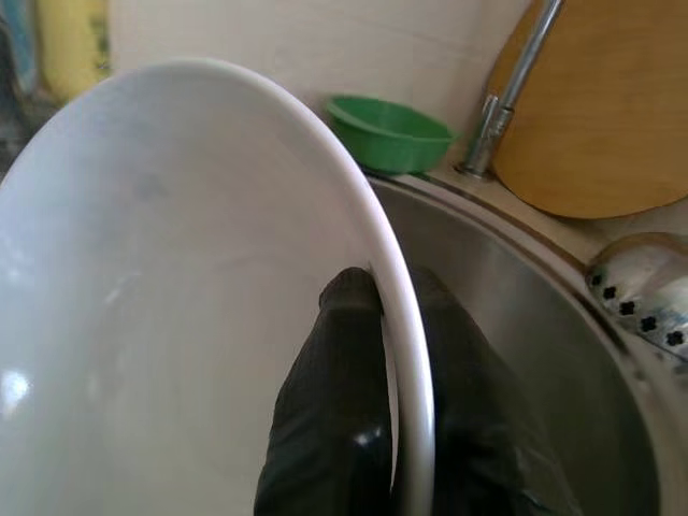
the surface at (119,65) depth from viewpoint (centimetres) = 39.2
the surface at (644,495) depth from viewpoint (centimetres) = 21.7
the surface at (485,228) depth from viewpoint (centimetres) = 40.0
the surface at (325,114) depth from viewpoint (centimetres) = 50.4
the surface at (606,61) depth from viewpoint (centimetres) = 41.6
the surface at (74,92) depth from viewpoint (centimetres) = 34.5
